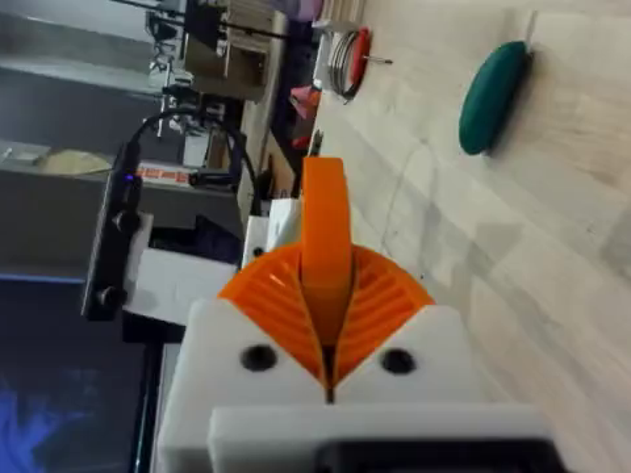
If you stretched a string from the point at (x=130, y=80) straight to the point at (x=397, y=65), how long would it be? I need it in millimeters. 5629 millimeters
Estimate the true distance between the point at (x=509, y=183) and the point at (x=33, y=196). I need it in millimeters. 3343 millimeters
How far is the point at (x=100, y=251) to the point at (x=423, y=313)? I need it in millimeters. 330 millimeters
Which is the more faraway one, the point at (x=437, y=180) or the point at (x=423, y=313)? the point at (x=437, y=180)
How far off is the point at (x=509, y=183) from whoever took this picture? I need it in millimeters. 373 millimeters
